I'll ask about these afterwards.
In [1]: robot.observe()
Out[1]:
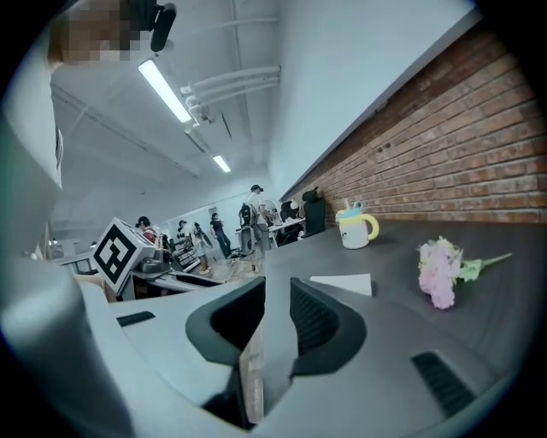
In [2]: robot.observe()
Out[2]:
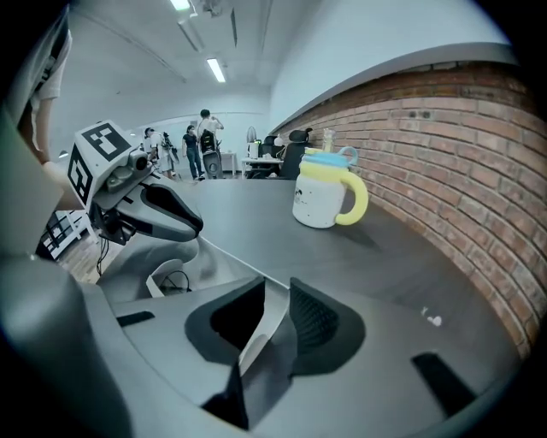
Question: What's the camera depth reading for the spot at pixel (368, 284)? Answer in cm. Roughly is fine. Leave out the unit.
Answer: 16

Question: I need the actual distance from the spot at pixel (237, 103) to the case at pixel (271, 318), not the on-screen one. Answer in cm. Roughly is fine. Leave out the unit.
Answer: 477

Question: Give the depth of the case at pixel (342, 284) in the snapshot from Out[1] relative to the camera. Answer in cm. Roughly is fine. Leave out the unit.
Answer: 28

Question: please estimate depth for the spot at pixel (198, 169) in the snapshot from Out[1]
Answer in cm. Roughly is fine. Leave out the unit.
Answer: 399

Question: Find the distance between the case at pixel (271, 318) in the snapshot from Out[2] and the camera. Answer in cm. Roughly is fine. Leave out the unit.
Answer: 12

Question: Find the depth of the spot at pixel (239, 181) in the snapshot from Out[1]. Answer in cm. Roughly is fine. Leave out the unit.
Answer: 466

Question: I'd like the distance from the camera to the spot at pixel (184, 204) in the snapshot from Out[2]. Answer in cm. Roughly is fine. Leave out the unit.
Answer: 16

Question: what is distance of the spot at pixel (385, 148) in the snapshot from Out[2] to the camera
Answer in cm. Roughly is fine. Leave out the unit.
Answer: 50

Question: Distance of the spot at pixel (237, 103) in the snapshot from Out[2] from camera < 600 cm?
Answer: yes

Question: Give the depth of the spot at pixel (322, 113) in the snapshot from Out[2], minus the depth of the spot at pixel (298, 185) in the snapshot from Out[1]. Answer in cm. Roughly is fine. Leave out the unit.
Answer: -149

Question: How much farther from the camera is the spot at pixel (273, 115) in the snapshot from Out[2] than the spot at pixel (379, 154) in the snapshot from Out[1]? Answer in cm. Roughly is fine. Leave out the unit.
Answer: 200

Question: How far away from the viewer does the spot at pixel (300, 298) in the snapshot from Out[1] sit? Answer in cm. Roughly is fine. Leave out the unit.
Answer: 9

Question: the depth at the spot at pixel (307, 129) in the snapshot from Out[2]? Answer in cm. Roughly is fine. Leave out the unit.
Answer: 115

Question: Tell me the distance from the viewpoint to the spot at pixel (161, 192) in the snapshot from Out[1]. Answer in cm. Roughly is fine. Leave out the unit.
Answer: 402

